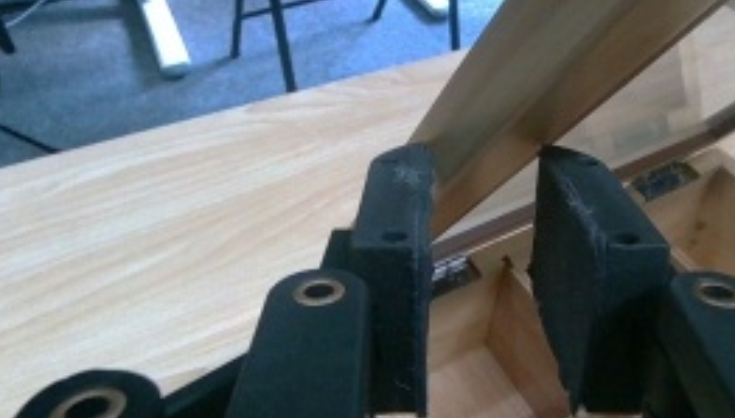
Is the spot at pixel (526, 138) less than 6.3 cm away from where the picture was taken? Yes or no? No
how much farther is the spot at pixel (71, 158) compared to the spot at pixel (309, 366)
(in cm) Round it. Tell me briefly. 35 cm, approximately.
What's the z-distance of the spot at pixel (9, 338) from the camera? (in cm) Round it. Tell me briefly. 32 cm, roughly.
